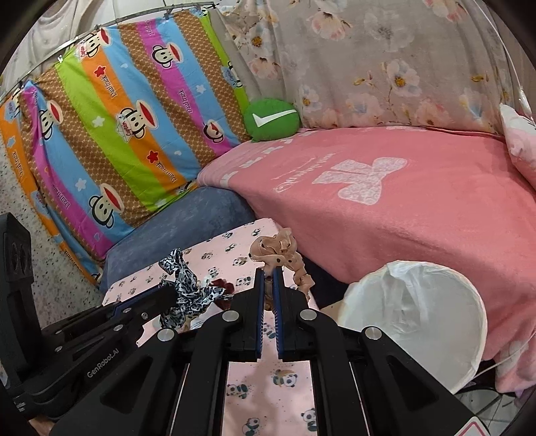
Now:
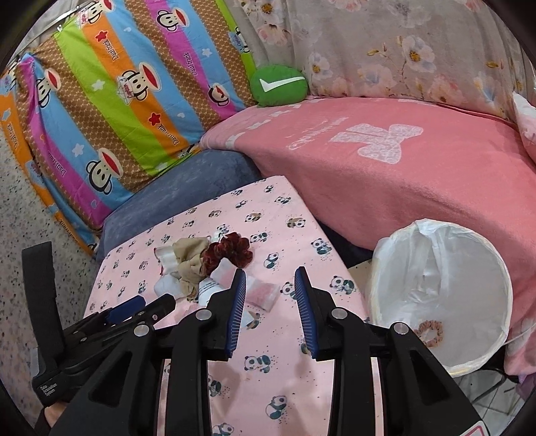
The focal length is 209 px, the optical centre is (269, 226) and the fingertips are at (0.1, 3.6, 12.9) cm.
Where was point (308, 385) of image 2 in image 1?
[277, 410]
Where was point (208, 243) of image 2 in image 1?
[198, 287]
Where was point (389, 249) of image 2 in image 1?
[357, 293]
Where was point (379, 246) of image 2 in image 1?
[348, 290]
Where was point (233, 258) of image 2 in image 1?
[219, 302]
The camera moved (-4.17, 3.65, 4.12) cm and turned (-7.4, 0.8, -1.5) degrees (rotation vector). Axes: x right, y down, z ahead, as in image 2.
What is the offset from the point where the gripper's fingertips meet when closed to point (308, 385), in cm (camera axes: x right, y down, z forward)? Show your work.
In image 1: (277, 410)
Lens distortion: too large to triangulate
Depth by eye ~ 18.2 cm
Right of the camera ~ 4.4 cm
Down from the camera ~ 18.0 cm
From the fingertips = (right, down, depth) - fingertips = (4.4, 18.0, 18.2) - (0.1, 3.6, 12.9) = (4.3, 14.4, 5.3) cm
Between the fingers? no
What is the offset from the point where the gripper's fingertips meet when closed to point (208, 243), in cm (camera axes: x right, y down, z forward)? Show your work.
In image 1: (198, 287)
Lens distortion: too large to triangulate
Depth by eye ~ 33.3 cm
Right of the camera ~ -10.0 cm
Down from the camera ~ 2.9 cm
From the fingertips = (right, down, depth) - fingertips = (-10.0, 2.9, 33.3) - (0.1, 3.6, 12.9) = (-10.1, -0.7, 20.4) cm
Between the fingers? no
